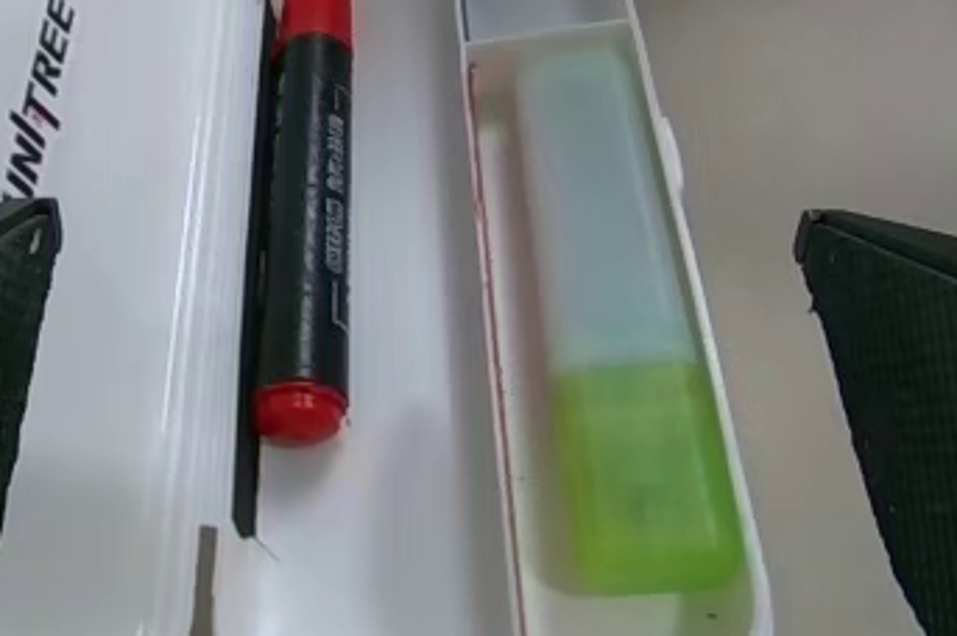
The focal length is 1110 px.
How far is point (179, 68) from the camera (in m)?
0.240
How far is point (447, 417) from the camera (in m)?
0.208
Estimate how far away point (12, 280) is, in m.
0.091
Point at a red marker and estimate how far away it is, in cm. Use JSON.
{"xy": [299, 383], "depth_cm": 20.9}
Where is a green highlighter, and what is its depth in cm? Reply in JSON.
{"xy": [643, 447], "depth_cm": 19.3}
